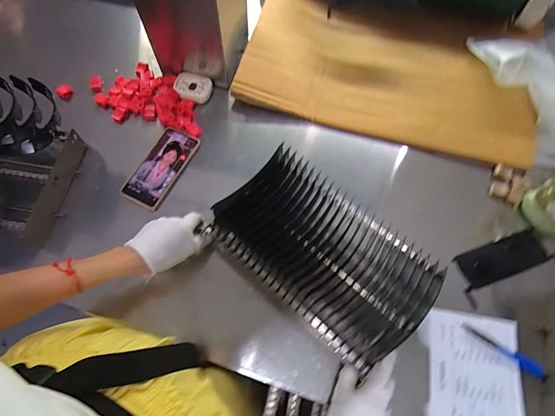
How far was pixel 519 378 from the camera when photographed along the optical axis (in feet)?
1.70

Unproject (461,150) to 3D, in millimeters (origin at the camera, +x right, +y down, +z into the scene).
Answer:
(342, -108, 660)

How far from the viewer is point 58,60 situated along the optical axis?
2.912 ft

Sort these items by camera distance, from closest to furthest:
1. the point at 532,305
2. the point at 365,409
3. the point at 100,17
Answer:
1. the point at 365,409
2. the point at 532,305
3. the point at 100,17

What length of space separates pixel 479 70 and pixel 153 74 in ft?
2.19

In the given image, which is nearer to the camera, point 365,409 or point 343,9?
point 365,409

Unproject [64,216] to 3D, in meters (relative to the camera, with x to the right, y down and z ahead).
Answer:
(-0.381, 0.015, 0.572)

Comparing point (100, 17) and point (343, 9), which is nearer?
point (343, 9)

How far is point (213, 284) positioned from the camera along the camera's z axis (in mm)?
719

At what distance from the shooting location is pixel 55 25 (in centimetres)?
77.6

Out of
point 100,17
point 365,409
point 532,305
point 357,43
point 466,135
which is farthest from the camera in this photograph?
point 100,17

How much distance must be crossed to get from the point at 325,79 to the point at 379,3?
0.20m

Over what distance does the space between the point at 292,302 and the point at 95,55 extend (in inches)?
33.91

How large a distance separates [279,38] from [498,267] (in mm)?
619

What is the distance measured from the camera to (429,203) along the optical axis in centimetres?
62.3

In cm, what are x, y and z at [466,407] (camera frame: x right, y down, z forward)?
(26.6, 28.3, 49.9)

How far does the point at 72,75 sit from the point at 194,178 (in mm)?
463

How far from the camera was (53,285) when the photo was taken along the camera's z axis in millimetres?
384

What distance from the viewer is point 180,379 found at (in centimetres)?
38.4

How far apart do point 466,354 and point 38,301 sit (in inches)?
23.34

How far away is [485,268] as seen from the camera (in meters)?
0.66

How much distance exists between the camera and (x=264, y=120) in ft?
2.31

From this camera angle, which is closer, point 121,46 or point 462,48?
point 462,48
